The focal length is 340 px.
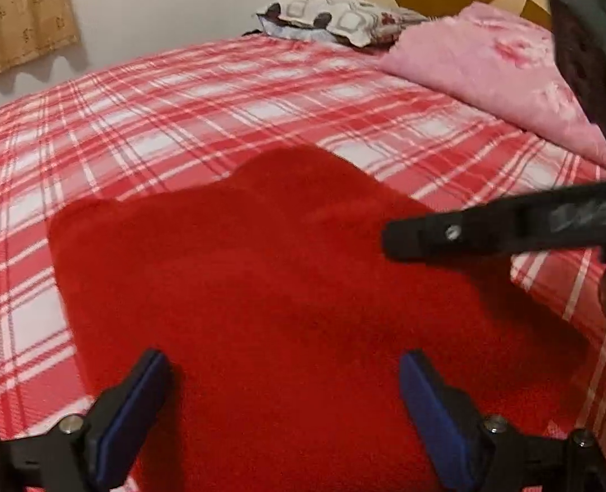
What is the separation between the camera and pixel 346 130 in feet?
1.311

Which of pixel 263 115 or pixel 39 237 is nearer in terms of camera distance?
pixel 39 237

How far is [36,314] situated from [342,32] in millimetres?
1006

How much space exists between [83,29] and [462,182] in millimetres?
2059

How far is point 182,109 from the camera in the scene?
461mm

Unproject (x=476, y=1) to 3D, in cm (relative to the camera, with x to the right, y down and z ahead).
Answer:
(56.2, -77.6, 76.7)

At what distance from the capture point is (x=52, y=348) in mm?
163

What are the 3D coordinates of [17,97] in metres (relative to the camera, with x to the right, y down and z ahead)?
(-1.576, -0.868, 1.261)

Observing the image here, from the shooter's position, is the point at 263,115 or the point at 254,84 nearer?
the point at 263,115

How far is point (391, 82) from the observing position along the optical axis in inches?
23.61

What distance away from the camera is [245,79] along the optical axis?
1.944ft

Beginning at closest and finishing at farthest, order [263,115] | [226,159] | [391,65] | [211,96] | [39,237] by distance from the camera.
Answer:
[39,237] < [226,159] < [263,115] < [211,96] < [391,65]

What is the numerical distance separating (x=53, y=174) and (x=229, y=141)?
224 mm

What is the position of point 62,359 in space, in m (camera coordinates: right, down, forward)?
(-0.144, 0.067, 0.158)

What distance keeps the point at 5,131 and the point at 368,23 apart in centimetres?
98.8

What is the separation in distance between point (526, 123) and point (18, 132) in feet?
3.206

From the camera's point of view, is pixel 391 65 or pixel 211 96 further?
pixel 391 65

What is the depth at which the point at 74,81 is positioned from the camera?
818 mm

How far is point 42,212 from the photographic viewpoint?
26.8 centimetres

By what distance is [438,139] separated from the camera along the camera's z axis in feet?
1.313

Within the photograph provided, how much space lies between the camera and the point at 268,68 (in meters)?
0.667

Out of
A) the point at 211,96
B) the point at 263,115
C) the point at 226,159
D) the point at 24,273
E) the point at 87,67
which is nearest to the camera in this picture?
the point at 24,273

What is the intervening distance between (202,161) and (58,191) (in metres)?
0.165
